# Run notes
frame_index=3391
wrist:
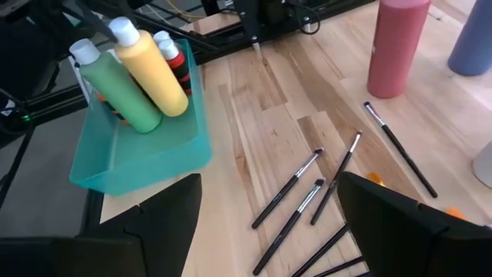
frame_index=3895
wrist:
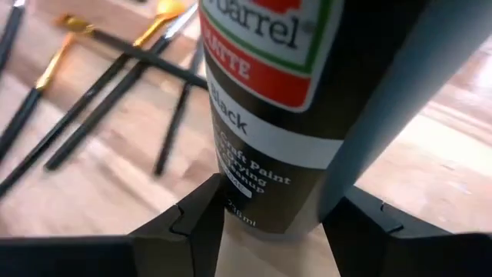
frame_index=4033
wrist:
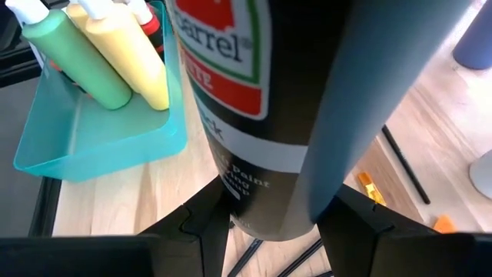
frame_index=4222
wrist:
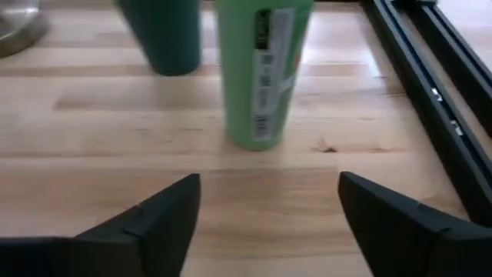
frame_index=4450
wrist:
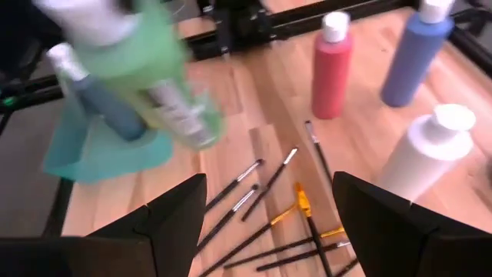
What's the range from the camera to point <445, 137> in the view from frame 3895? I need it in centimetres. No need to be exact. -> about 13cm
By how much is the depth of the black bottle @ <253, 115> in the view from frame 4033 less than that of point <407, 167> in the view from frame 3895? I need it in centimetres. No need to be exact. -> 8cm
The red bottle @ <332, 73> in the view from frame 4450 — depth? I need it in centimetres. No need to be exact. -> about 33cm
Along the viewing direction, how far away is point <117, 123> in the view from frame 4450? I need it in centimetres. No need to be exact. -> about 42cm
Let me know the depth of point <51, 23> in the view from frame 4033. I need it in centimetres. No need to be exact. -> about 27cm
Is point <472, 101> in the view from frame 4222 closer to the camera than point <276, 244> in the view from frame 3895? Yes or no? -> no
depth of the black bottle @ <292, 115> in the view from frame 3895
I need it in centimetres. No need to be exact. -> about 4cm
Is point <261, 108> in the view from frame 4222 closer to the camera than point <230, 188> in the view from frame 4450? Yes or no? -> yes
